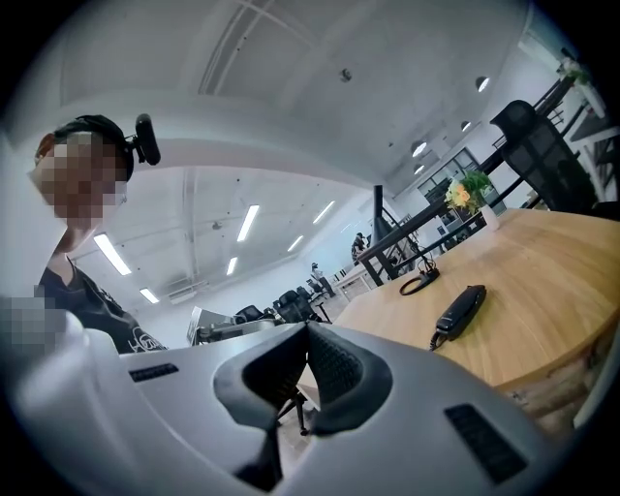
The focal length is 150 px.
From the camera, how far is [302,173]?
1637 mm

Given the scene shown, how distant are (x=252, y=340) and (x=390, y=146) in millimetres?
5500

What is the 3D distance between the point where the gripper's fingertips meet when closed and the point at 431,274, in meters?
0.710

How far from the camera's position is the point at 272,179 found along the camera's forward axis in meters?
3.265

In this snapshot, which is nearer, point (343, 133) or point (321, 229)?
point (343, 133)

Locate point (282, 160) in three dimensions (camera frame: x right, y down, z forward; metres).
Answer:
(-0.268, -0.870, 1.278)

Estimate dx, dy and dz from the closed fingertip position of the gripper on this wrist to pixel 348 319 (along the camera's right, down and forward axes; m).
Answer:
(0.234, 0.359, 0.701)

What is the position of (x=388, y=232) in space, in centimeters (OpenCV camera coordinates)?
(37.0, -8.4, 63.6)

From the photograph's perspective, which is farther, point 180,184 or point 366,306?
point 180,184

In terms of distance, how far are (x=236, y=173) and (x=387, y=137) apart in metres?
4.102

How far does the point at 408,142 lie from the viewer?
12.475 ft

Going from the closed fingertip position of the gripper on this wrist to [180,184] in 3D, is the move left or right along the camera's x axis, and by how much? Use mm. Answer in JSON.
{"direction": "left", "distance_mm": 2119}

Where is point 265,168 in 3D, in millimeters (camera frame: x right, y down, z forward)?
(-412, -764, 1232)

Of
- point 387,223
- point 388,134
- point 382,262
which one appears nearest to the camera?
point 387,223

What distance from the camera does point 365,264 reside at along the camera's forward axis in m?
1.206

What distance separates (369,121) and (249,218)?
347.3 centimetres

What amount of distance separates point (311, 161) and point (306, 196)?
323.2 centimetres

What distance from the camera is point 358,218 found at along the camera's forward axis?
17.309 feet

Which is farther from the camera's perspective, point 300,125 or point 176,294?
point 176,294

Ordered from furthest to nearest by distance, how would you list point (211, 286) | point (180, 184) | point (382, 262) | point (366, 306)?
point (211, 286), point (180, 184), point (382, 262), point (366, 306)

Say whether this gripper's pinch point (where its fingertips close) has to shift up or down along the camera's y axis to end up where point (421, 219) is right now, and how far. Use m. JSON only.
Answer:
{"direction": "up", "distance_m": 0.254}

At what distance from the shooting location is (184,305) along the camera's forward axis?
146.55 inches

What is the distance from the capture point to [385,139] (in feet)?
10.806

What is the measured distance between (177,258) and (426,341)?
4625mm

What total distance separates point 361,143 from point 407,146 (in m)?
2.445

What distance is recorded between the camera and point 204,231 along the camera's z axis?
10.253 ft

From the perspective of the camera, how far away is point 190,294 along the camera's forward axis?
3842 mm
